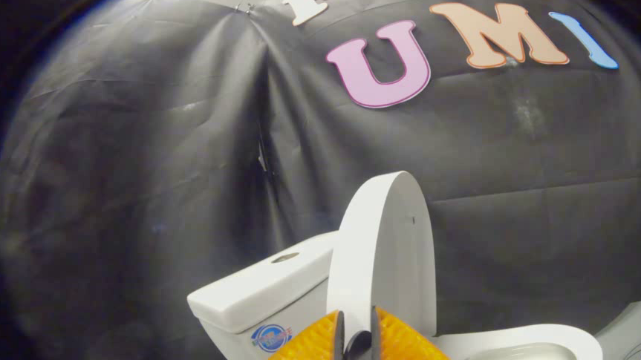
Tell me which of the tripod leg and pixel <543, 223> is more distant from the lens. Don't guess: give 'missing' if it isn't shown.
missing

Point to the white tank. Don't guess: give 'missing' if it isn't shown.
<262, 293>

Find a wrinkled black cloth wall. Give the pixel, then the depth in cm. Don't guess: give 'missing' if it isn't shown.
<188, 152>, 58.7 centimeters

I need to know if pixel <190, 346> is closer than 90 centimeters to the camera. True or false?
True.

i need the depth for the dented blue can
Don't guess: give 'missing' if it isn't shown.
missing

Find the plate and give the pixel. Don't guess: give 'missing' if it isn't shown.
missing

